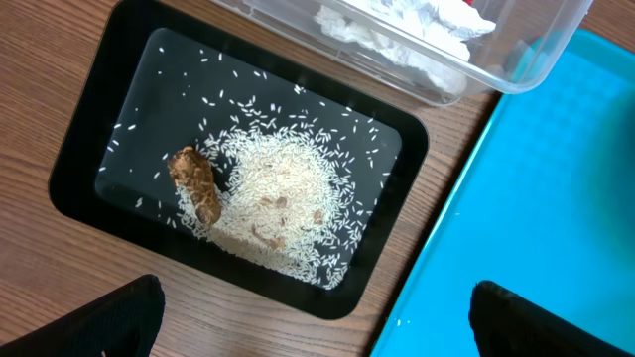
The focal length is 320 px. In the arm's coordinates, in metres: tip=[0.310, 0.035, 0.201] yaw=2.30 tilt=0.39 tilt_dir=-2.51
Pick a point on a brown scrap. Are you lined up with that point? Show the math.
Brown scrap: pixel (189, 165)
Going straight down, the gripper lands at: (308, 201)
Gap right in the picture ≈ -0.101 m
Gap up in the picture ≈ 0.033 m
Picture right, in the arm's axes = (cos(yaw), sin(yaw)) = (cos(2.30), sin(2.30)) = (-0.666, 0.746)
Picture up, in the arm's axes = (-sin(yaw), cos(yaw)) = (-0.746, -0.666)
Move = gap right · picture right + gap up · picture up = -0.101 · (-0.666, 0.746) + 0.033 · (-0.746, -0.666) = (0.043, -0.097) m
Goal = tip + move = (0.310, 0.035) + (0.043, -0.097) = (0.353, -0.062) m
Length of the move = √(0.043² + (-0.097)²) = 0.106 m
Lined up (within 0.02 m)? 0.106 ≥ 0.02, so no
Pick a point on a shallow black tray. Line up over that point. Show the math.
Shallow black tray: pixel (140, 16)
Going straight down, the gripper lands at: (308, 201)
Gap right in the picture ≈ -0.139 m
Gap up in the picture ≈ 0.154 m
Picture right, in the arm's axes = (cos(yaw), sin(yaw)) = (cos(2.30), sin(2.30)) = (-0.666, 0.746)
Picture up, in the arm's axes = (-sin(yaw), cos(yaw)) = (-0.746, -0.666)
Move = gap right · picture right + gap up · picture up = -0.139 · (-0.666, 0.746) + 0.154 · (-0.746, -0.666) = (-0.022, -0.206) m
Goal = tip + move = (0.310, 0.035) + (-0.022, -0.206) = (0.288, -0.171) m
Length of the move = √((-0.022)² + (-0.206)²) = 0.207 m
Lined up to begin with (within 0.02 m)? 0.207 ≥ 0.02, so no
